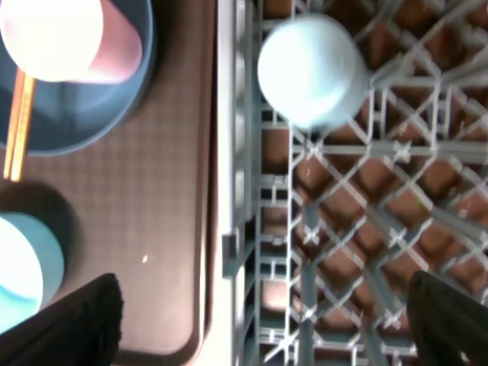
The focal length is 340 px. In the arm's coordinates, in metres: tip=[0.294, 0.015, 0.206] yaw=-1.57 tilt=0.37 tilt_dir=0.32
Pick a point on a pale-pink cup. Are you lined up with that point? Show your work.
Pale-pink cup: pixel (72, 41)
Going straight down, the gripper lands at: (286, 200)
Error right in the image ≈ -0.143 m
Error up in the image ≈ 0.115 m
Image right, in the arm's axes = (cos(yaw), sin(yaw)) = (cos(-1.57), sin(-1.57)) = (0.001, -1.000)
Image up, in the arm's axes = (-sin(yaw), cos(yaw)) = (1.000, 0.001)
Move = error right × image right + error up × image up = -0.143 × (0.001, -1.000) + 0.115 × (1.000, 0.001) = (0.115, 0.143) m
New position = tip + move = (0.294, 0.015) + (0.115, 0.143) = (0.409, 0.158) m
Length of the move = √(0.115² + 0.143²) = 0.184 m
Lined up (within 0.02 m)? 0.184 ≥ 0.02, so no
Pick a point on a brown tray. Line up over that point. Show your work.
Brown tray: pixel (130, 183)
Going straight down, the gripper lands at: (286, 200)
Error right in the image ≈ -0.149 m
Error up in the image ≈ 0.011 m
Image right, in the arm's axes = (cos(yaw), sin(yaw)) = (cos(-1.57), sin(-1.57)) = (0.001, -1.000)
Image up, in the arm's axes = (-sin(yaw), cos(yaw)) = (1.000, 0.001)
Move = error right × image right + error up × image up = -0.149 × (0.001, -1.000) + 0.011 × (1.000, 0.001) = (0.011, 0.149) m
New position = tip + move = (0.294, 0.015) + (0.011, 0.149) = (0.305, 0.164) m
Length of the move = √(0.011² + 0.149²) = 0.149 m
Lined up before moving (within 0.02 m)? 0.149 ≥ 0.02, so no
